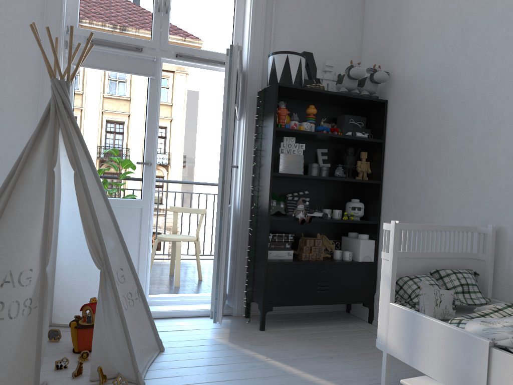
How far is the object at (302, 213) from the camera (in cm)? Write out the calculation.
Edges: (301, 197), (301, 224)
Physical size ≈ 18.9 cm
Size in the image = 224 - 197 = 27 px
Focal length ≈ 440 px
Depth = focal length · physical size / size in the image = 440 · 18.9 / 27 = 308.0 cm
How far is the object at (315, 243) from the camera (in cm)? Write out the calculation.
Edges: (298, 242), (335, 248)
Physical size ≈ 27.9 cm
Size in the image = √((335 - 298)² + (248 - 242)²) = 37 px
Depth = focal length · physical size / size in the image = 440 · 27.9 / 37 = 331.8 cm
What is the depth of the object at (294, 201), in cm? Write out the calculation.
Edges: (284, 209), (309, 209)
Physical size ≈ 19.1 cm
Size in the image = 309 - 284 = 25 px
Depth = focal length · physical size / size in the image = 440 · 19.1 / 25 = 336.2 cm
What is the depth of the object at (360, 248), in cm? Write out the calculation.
Edges: (341, 245), (374, 245)
Physical size ≈ 25.9 cm
Size in the image = 374 - 341 = 33 px
Depth = focal length · physical size / size in the image = 440 · 25.9 / 33 = 345.3 cm
